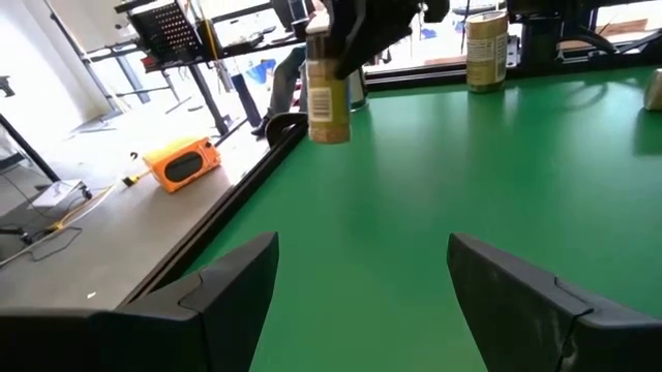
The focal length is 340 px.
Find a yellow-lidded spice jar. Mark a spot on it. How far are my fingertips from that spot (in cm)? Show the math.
Where the fingertips would meet: pixel (365, 247), depth ≈ 11.0 cm
Yellow-lidded spice jar: pixel (488, 24), depth ≈ 47.4 cm
Ahead = object depth − fingertip depth = 47.4 − 11.0 = 36.4 cm
Right of the fingertips ≈ 21.0 cm
Down from the fingertips ≈ -25.5 cm
Total distance = √(ahead² + right² + down²) = √(36.4² + 21.0² + (-25.5)²) = 49.2 cm
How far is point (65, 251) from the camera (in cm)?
204.2
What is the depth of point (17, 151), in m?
2.995
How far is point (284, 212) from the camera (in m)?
0.403
